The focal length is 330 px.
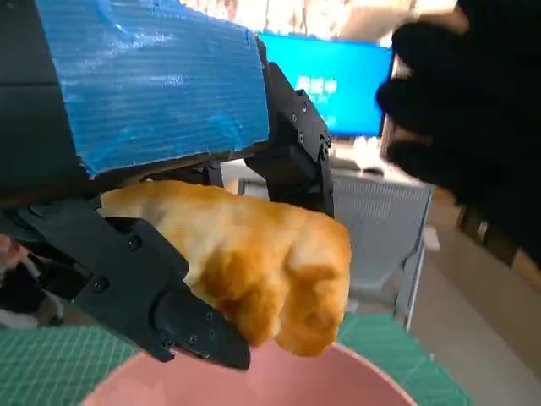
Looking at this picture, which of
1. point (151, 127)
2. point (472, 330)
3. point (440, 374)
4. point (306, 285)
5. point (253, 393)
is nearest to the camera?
point (151, 127)

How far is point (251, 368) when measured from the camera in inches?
9.93

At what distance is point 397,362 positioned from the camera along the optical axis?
369 millimetres

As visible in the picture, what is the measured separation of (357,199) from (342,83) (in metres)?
0.53

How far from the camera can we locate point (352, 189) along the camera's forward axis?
1015mm

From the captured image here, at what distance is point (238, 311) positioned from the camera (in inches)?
4.58

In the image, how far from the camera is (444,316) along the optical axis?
1.87 m

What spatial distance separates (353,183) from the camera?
1010mm

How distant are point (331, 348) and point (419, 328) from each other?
1.76m

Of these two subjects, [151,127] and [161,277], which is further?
[161,277]

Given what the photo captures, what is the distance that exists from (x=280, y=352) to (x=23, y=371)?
0.24 m

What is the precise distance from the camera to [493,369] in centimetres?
149.9

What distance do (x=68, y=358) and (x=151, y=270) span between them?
315 mm

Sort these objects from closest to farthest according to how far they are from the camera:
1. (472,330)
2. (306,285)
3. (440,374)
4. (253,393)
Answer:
1. (306,285)
2. (253,393)
3. (440,374)
4. (472,330)

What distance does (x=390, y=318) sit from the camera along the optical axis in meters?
0.45

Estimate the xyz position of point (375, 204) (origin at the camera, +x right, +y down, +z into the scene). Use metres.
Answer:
(0.324, -0.002, 1.011)

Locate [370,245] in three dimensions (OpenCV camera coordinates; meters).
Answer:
(0.324, 0.131, 1.063)

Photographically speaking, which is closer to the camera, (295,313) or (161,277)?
(161,277)

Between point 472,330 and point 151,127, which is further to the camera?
point 472,330

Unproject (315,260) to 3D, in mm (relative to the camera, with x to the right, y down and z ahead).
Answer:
(17, 20, 121)

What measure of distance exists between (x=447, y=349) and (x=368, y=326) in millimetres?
1483

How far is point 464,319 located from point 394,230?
1254 mm

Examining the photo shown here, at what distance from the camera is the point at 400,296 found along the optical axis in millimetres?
1097
